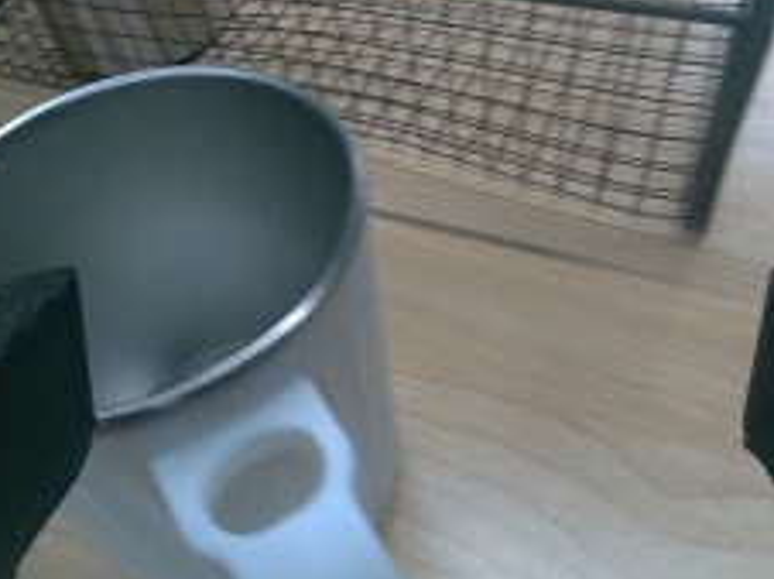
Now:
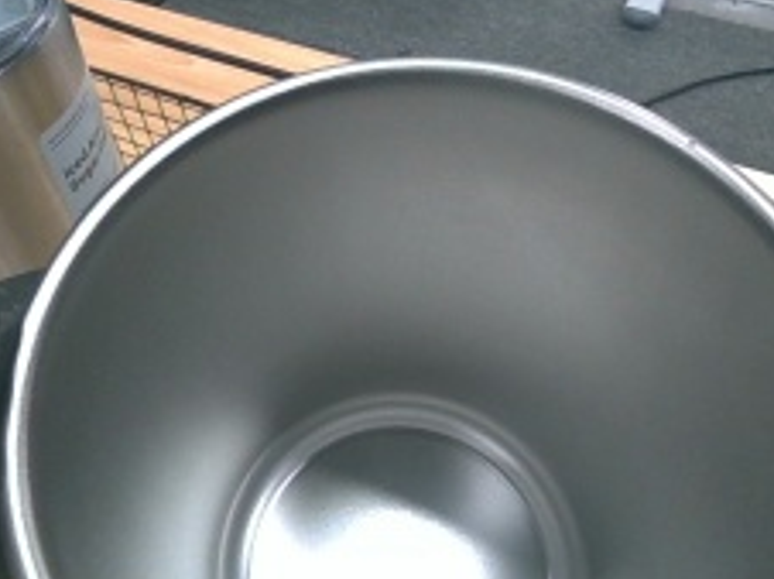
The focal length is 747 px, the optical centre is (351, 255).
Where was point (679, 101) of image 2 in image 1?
hidden
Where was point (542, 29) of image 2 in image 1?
out of view
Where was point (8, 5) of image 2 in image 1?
out of view
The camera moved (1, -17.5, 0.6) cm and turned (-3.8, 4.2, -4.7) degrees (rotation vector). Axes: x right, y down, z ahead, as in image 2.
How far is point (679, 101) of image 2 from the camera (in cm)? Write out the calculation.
In image 1: hidden, so can't triangulate
Estimated depth: about 134.8 cm
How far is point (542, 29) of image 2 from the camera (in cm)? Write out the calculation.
In image 1: out of view, so can't triangulate
Estimated depth: about 148.1 cm
